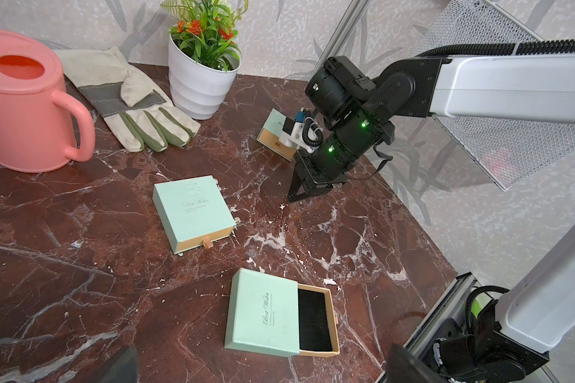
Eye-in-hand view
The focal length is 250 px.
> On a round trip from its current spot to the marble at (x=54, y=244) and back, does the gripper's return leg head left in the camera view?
no
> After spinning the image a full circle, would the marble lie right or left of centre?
left
